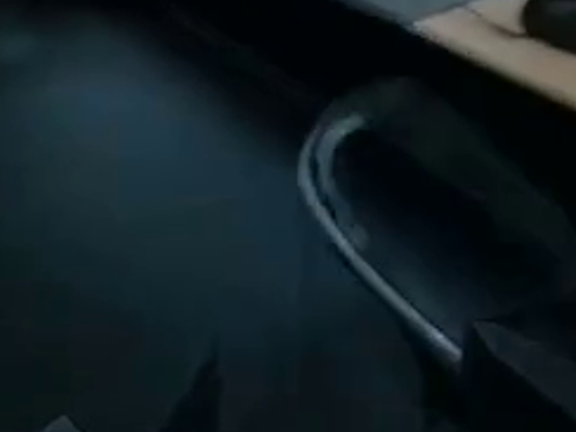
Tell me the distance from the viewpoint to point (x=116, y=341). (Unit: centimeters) Approximately 18.7 cm.
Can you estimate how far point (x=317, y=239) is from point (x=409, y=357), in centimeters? Approximately 4.7 cm.
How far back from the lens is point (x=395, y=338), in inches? Approximately 7.5 in.
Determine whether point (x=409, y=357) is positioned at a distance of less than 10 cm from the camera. Nope.
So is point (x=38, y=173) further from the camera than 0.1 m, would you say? Yep.
